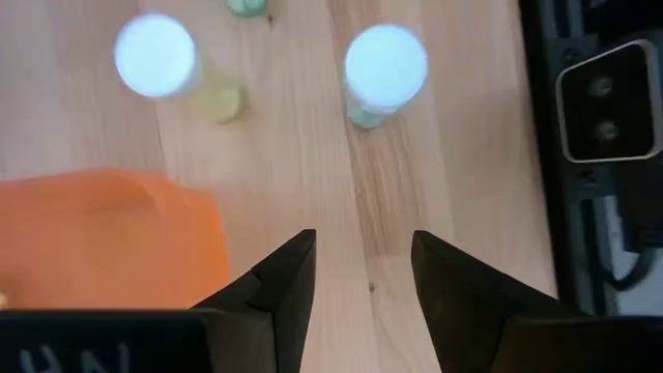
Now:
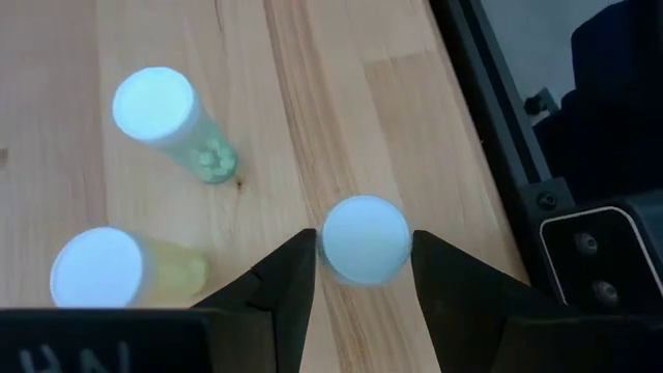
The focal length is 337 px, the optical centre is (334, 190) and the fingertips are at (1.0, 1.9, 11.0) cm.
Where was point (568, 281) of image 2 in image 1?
[575, 123]
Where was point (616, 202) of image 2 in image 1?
[645, 34]
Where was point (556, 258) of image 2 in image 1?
[568, 104]
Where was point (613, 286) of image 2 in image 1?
[614, 126]
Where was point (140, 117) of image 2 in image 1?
out of view
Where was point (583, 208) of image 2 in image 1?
[606, 49]
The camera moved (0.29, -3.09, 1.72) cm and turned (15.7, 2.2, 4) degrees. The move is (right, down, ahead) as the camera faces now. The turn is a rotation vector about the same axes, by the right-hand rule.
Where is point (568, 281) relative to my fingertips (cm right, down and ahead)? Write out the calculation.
In image 1: (575, 123)
Lens distortion: small
Corrected for the turn = (575, 123) rotated by (-15.7, -2.2, -4) degrees = (549, 201)
Shift in y = 201 − 281 = -80 px
Pixels from centre = 201 − 190 = 11 px
Depth = (focal length × move down − pixels from centre × move ahead) ÷ shift = (337 × (-3.09) − 11 × 1.72) ÷ (-80) = (-1041.33 − 18.92) ÷ (-80) = -1060.25 ÷ (-80) = 13.3 cm
Right of the camera = (x − centre x) × depth ÷ focal length = (568 − 334) × 13.3 ÷ 337 = 9.2 cm
Down from the camera = (y − centre y) × depth ÷ focal length = (281 − 190) × 13.3 ÷ 337 = 3.6 cm
Offset = (right, down, depth) − fingertips = (9.2, 3.6, 13.3) − (1.0, 1.9, 11.0) = (8.2, 1.7, 2.3) cm
If I closed now, would that point be between the fingertips? no
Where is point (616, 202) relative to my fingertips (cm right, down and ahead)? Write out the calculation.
In image 1: (645, 34)
Lens distortion: small
Corrected for the turn = (645, 34) rotated by (-15.7, -2.2, -4) degrees = (590, 121)
Shift in y = 121 − 202 = -81 px
Pixels from centre = 121 − 190 = -69 px
Depth = (focal length × move down − pixels from centre × move ahead) ÷ shift = (337 × (-3.09) − (-69) × 1.72) ÷ (-81) = (-1041.33 − (-118.68)) ÷ (-81) = -922.65 ÷ (-81) = 11.4 cm
Right of the camera ≈ 9.7 cm
Down from the camera ≈ 0.4 cm
Offset = (right, down, depth) − fingertips = (9.7, 0.4, 11.4) − (1.0, 1.9, 11.0) = (8.7, -1.5, 0.4) cm
If I closed now, would that point be between the fingertips? no
